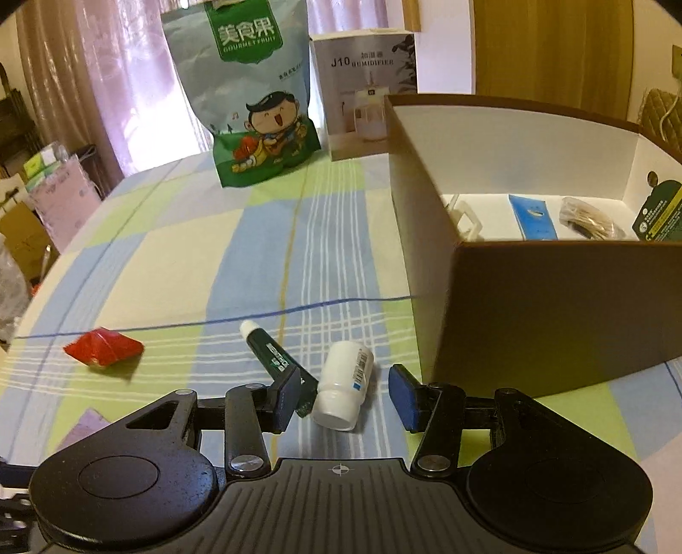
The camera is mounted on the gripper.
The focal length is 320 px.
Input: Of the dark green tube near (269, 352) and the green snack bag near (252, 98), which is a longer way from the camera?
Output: The green snack bag.
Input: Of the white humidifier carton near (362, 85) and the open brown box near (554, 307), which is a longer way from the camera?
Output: The white humidifier carton.
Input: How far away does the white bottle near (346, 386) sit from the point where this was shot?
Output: Approx. 164 millimetres.
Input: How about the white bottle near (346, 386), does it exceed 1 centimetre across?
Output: Yes.
